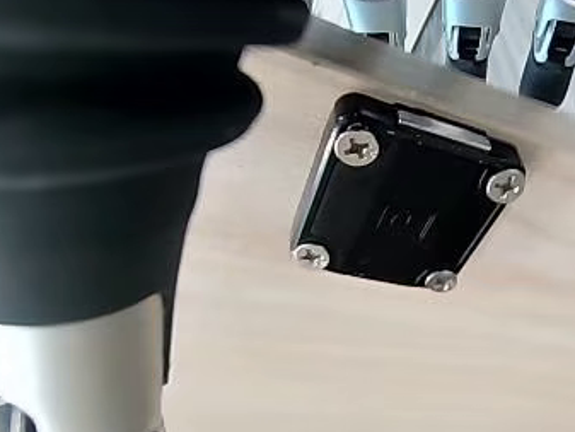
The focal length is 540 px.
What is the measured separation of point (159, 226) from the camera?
0.071 metres

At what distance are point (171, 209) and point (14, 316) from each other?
0.071 feet

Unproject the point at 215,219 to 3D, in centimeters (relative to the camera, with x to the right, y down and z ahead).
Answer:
(-1.6, 0.1, 12.4)

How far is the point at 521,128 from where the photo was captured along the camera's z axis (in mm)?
105

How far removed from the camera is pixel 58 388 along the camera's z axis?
76mm

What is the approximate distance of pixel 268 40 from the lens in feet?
0.248

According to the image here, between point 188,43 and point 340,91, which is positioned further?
point 340,91

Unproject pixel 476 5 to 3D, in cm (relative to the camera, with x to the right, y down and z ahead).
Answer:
(5.3, -5.9, 14.6)

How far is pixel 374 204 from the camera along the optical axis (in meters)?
0.102

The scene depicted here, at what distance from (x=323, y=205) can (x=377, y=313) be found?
0.050 m

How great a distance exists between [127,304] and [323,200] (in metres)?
0.042

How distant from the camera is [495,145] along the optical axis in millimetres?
102

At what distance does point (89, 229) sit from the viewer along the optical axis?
0.063 meters

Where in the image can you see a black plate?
[401,214]

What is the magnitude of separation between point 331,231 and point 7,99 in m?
0.065

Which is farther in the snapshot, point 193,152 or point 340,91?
point 340,91

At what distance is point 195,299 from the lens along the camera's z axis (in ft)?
0.460

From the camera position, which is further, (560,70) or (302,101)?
(560,70)
